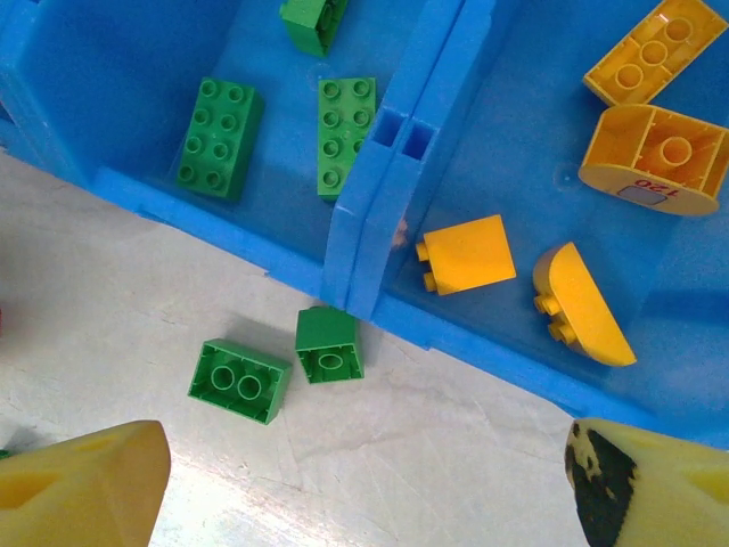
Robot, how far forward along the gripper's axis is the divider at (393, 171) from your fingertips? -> It's 3.1in.
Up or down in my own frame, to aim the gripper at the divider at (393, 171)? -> It's up.
